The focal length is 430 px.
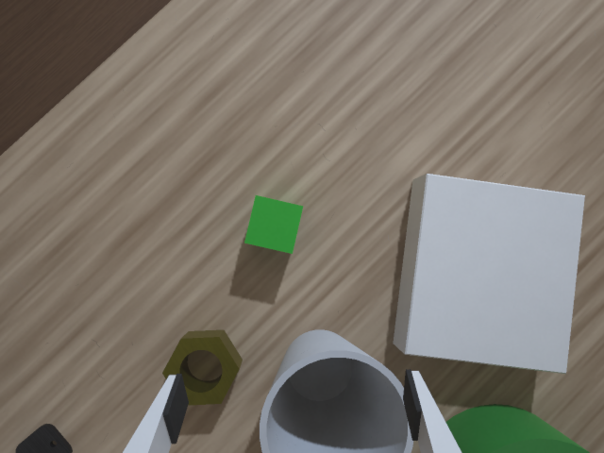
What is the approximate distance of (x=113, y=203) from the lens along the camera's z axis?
268mm

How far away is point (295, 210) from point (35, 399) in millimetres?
198

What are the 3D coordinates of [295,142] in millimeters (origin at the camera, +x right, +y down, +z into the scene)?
(-4, -54, 275)

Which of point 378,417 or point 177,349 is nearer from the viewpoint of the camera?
point 378,417

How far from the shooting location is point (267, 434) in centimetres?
18.2

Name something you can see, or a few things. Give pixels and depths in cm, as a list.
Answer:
- box [489, 274]: 24.9 cm
- nut [198, 386]: 25.6 cm
- cube [274, 224]: 24.4 cm
- cup [333, 401]: 26.2 cm

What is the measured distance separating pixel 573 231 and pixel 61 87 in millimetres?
1048

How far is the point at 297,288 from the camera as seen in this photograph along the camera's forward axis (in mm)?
272

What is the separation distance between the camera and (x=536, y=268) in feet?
0.822

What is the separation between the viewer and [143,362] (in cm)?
26.6

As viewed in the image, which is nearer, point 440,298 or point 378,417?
point 378,417

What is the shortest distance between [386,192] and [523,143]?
0.097 metres

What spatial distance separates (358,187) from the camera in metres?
0.276

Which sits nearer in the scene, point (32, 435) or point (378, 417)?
point (378, 417)

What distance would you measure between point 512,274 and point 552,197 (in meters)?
0.051

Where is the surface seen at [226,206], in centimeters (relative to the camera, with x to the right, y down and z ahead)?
(-4.8, -1.3, 27.2)

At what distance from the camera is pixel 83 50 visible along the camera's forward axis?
0.968m

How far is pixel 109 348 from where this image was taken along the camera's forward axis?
10.45 inches
